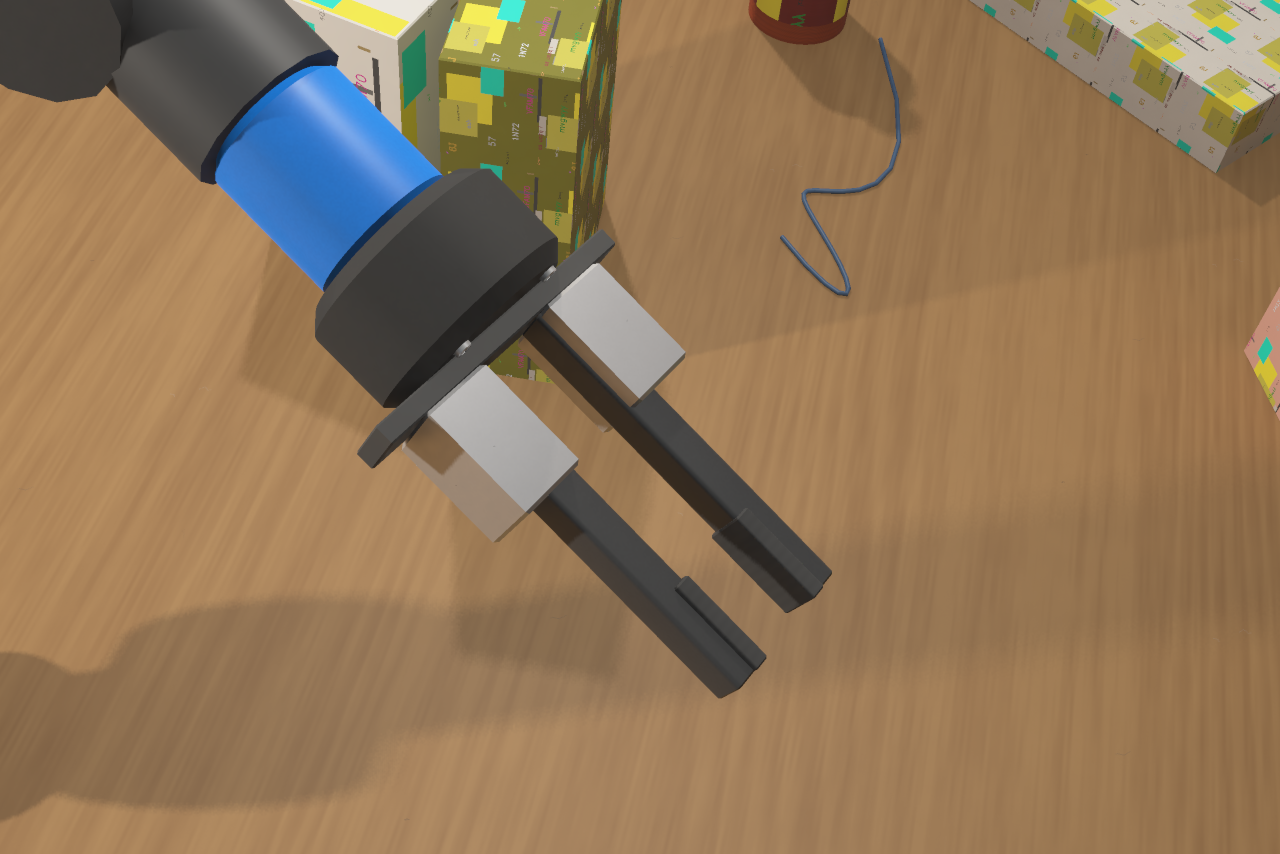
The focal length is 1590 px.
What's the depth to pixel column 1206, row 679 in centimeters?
78.6 cm
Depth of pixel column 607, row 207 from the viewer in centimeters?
96.5 cm
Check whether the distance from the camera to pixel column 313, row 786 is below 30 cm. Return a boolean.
false
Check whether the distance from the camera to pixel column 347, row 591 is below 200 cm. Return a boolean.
true
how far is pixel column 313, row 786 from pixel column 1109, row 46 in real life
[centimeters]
70.3 cm
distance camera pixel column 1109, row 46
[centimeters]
105.1 cm
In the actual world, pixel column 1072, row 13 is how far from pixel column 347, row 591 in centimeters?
62.9 cm
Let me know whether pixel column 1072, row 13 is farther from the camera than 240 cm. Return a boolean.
false
